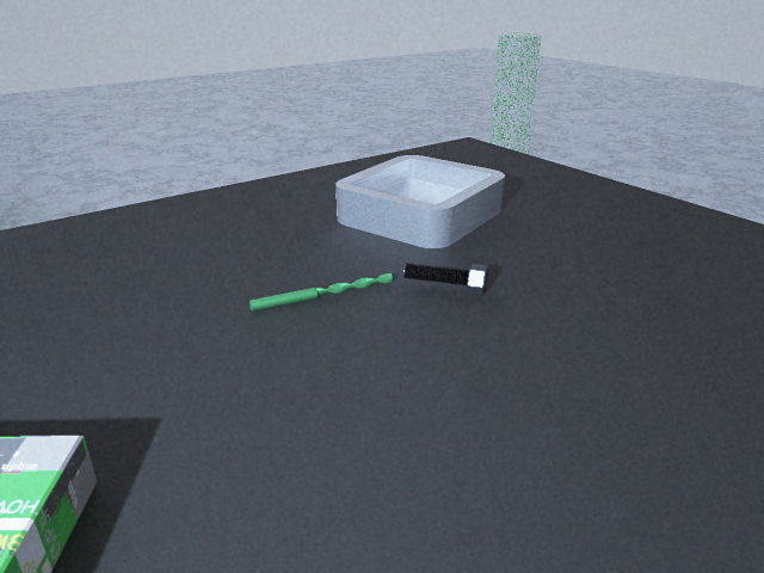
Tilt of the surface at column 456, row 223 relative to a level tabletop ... 90 degrees
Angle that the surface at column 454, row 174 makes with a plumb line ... 0 degrees
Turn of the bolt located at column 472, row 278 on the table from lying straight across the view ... 16 degrees
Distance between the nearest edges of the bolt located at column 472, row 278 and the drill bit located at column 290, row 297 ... 0.6 cm
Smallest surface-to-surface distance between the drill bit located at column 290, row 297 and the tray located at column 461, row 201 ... 4.5 cm
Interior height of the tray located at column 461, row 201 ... 1.4 cm
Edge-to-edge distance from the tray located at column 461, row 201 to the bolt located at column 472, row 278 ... 3.9 cm
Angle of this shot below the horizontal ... 28 degrees
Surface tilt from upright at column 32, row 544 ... 0 degrees
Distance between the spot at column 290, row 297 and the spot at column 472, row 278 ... 8.5 cm
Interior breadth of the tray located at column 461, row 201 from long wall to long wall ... 6.2 cm
